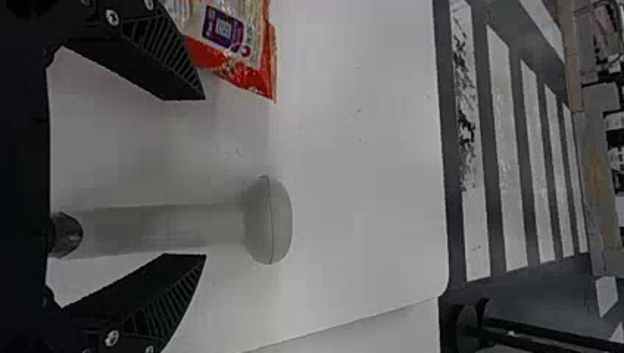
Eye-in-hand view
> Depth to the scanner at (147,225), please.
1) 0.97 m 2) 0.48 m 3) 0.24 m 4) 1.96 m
3)
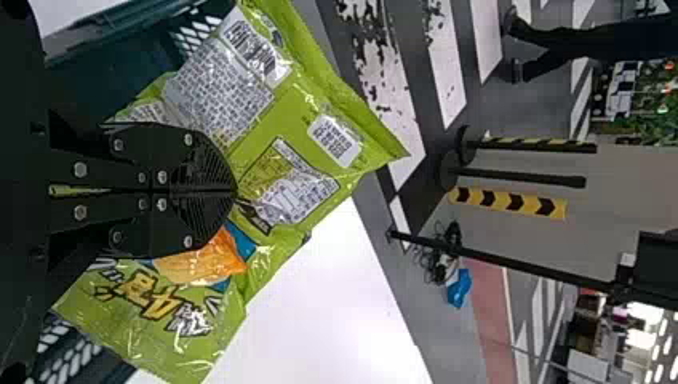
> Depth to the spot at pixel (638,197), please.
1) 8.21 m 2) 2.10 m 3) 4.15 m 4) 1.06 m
2)
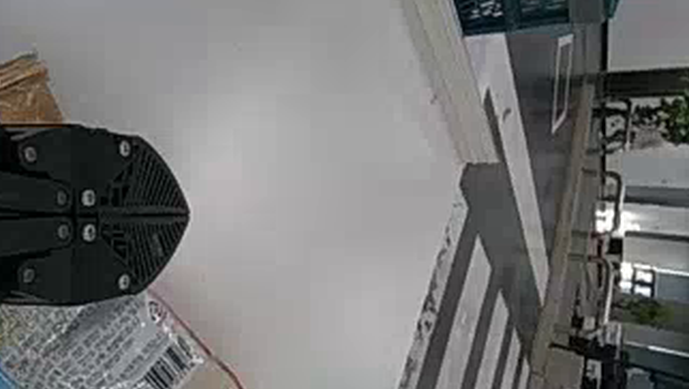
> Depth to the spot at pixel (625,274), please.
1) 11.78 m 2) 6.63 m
1)
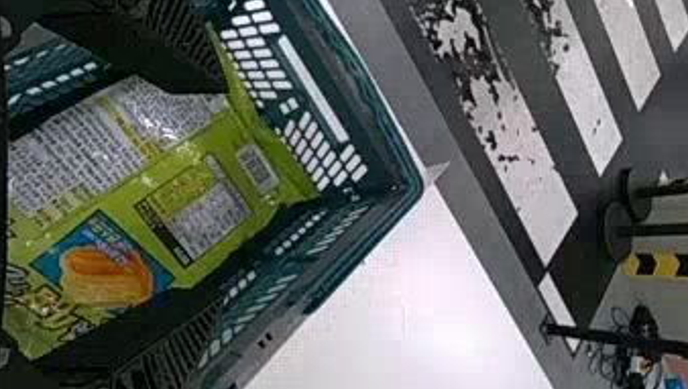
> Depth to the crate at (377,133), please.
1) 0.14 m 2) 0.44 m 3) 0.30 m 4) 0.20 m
3)
